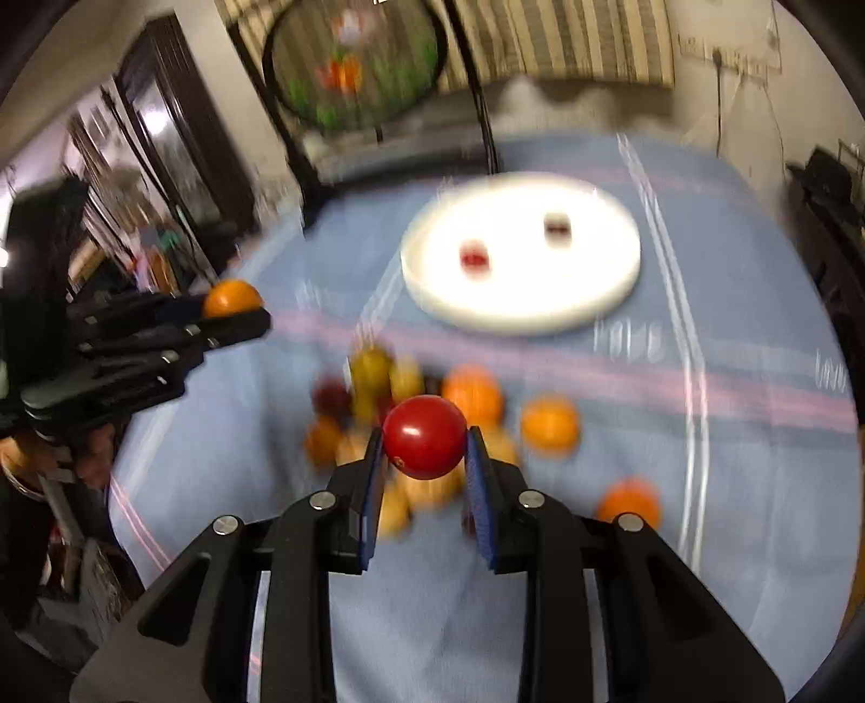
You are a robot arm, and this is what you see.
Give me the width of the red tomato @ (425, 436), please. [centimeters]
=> I'd put it at 3.0cm.
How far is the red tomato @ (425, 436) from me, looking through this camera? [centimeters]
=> I'd estimate 10.9cm.
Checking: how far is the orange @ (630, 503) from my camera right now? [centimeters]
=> Looks like 15.5cm.
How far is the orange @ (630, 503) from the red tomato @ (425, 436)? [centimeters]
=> roughly 14.3cm
